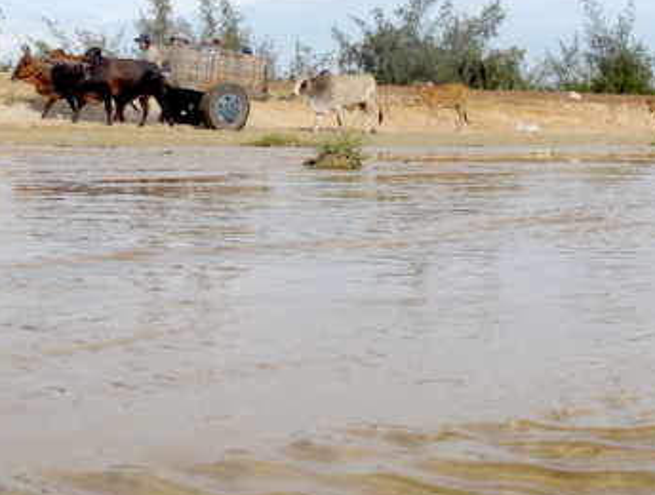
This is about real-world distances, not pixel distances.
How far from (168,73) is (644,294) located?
16.1 metres

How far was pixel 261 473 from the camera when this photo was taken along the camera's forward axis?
2.56 m

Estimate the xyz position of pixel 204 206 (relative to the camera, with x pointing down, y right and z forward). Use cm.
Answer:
(-29, -86, 809)

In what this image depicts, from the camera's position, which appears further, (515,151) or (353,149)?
(515,151)

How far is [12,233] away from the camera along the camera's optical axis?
6.33 meters

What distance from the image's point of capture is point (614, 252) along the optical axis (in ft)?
20.3

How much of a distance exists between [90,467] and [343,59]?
29333mm

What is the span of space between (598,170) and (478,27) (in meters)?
18.6

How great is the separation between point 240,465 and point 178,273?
2595mm

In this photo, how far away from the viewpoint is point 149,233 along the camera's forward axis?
6.50 meters

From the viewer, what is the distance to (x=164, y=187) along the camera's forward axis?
967cm

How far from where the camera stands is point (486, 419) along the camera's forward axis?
301 centimetres

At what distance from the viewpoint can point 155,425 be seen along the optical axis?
286 centimetres

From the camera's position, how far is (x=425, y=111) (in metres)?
26.5

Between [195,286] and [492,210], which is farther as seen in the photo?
[492,210]

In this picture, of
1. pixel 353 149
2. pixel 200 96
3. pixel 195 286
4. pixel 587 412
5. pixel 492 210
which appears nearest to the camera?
pixel 587 412

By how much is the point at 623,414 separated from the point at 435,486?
2.56 feet

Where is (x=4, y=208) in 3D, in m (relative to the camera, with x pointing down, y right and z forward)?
(-0.26, -2.17, 7.62)

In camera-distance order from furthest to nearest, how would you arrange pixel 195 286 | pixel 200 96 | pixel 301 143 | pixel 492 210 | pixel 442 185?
pixel 200 96 → pixel 301 143 → pixel 442 185 → pixel 492 210 → pixel 195 286

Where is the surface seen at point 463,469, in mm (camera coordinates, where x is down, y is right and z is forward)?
(485, 297, 2641)

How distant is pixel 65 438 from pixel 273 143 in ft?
49.5

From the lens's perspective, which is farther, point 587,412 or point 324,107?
point 324,107

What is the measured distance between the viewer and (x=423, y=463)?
2.67 m
